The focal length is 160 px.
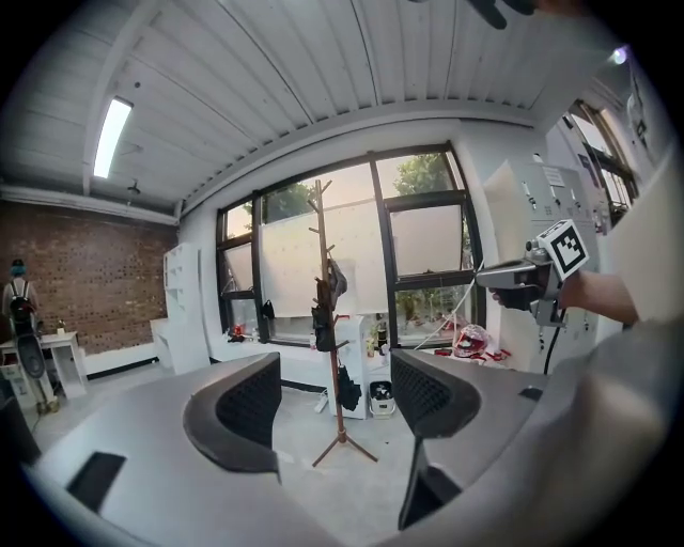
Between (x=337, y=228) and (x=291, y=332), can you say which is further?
(x=291, y=332)

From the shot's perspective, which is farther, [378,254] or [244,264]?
[244,264]

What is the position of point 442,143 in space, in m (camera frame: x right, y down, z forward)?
(1.233, -1.544, 1.404)

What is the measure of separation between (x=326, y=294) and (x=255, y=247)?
69.48 inches

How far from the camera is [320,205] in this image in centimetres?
81.9

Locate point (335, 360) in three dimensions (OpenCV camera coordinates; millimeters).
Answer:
(-20, 451, 774)

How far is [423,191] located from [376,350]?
5.835ft

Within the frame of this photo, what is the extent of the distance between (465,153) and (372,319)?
2069 millimetres

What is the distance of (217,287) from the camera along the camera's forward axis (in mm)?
2313

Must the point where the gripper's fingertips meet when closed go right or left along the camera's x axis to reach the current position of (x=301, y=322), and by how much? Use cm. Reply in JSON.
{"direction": "left", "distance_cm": 48.1}

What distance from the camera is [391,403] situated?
3.310ft

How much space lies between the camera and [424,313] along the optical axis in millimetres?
1662

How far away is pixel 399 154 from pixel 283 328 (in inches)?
104.53

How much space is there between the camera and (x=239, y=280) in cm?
233.2

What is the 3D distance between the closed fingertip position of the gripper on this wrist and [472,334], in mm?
1596

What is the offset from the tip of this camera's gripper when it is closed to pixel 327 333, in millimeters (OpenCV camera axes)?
(-61, 228, 613)

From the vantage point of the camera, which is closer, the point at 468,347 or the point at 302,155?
the point at 468,347

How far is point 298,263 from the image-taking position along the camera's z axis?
1957 millimetres

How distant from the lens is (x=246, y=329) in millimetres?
2286

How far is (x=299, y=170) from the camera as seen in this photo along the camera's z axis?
1.856 m

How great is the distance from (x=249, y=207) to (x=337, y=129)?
1722mm

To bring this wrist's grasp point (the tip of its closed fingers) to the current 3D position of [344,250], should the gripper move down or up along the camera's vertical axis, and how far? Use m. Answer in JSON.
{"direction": "up", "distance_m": 0.309}

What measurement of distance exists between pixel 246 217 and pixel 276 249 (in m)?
0.877

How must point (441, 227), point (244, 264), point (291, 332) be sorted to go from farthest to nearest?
point (244, 264), point (291, 332), point (441, 227)

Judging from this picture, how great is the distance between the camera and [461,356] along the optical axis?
1115 mm

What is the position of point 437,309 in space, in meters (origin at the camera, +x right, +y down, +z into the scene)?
(1.109, 0.403, 1.628)

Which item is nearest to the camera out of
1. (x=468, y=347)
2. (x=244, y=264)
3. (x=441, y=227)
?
(x=468, y=347)
